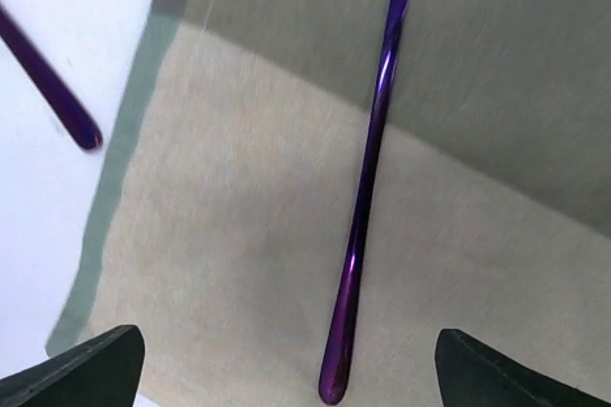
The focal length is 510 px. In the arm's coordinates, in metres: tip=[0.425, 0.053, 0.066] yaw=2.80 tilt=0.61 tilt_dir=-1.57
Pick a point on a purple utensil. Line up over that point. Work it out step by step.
Purple utensil: at (76, 120)
Where the gripper would land: (320, 290)
Offset right in the image ~ -0.096 m
Offset up in the image ~ 0.060 m
Image right, in the arm's axes = (cos(yaw), sin(yaw)) = (cos(2.80), sin(2.80)) = (-0.942, 0.335)
Image up, in the arm's axes = (-sin(yaw), cos(yaw)) = (-0.335, -0.942)
Move = offset right * image right + offset up * image up = -0.096 * (-0.942, 0.335) + 0.060 * (-0.335, -0.942) = (0.070, -0.089) m
Target = tip + move = (0.425, 0.053) + (0.070, -0.089) = (0.495, -0.036) m
Length of the move = sqrt(0.070**2 + (-0.089)**2) = 0.113 m
Already lined up (within 0.02 m)? 0.113 >= 0.02, so no
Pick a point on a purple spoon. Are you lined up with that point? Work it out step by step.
Purple spoon: at (349, 281)
Where the gripper would land: (320, 290)
Offset right in the image ~ 0.011 m
Offset up in the image ~ 0.005 m
Image right, in the arm's axes = (cos(yaw), sin(yaw)) = (cos(2.80), sin(2.80)) = (-0.942, 0.335)
Image up, in the arm's axes = (-sin(yaw), cos(yaw)) = (-0.335, -0.942)
Move = offset right * image right + offset up * image up = 0.011 * (-0.942, 0.335) + 0.005 * (-0.335, -0.942) = (-0.012, -0.001) m
Target = tip + move = (0.425, 0.053) + (-0.012, -0.001) = (0.413, 0.052) m
Length of the move = sqrt((-0.012)**2 + (-0.001)**2) = 0.012 m
Lined up (within 0.02 m)? 0.012 < 0.02, so yes
